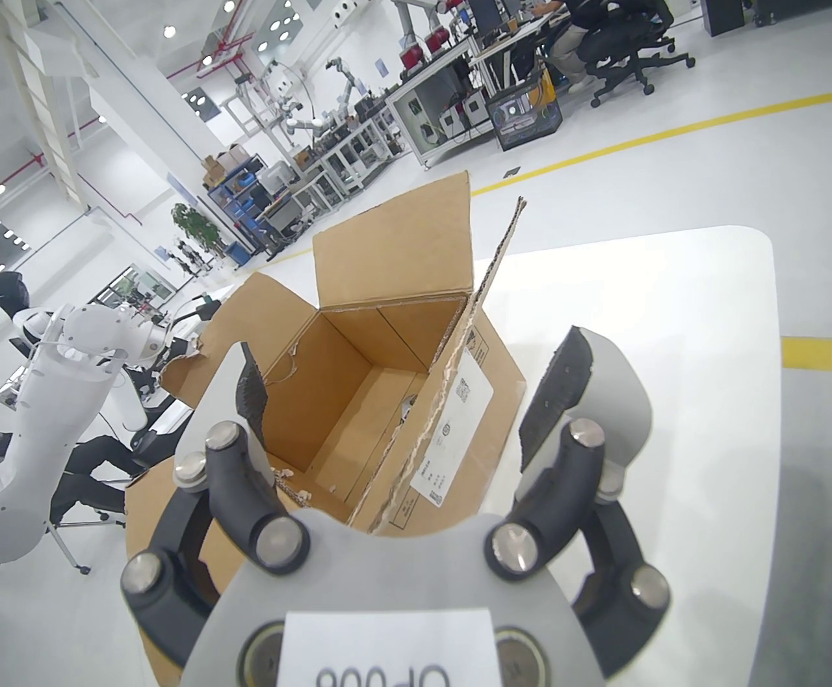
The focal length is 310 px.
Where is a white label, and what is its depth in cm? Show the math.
Pixel: (469, 394)
Opposite edges: (427, 498), (479, 367)
Apparent size = √((479 − 427)² + (498 − 367)²) = 141 px
Real size ≈ 12.8 cm
Distance from the camera = focal length × real size ÷ apparent size = 310 × 12.8 ÷ 141 = 28.1 cm
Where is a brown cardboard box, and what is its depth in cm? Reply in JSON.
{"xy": [391, 330], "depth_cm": 44.3}
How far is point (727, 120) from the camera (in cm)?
135.9
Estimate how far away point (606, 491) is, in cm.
7.0
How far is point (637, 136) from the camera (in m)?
1.71
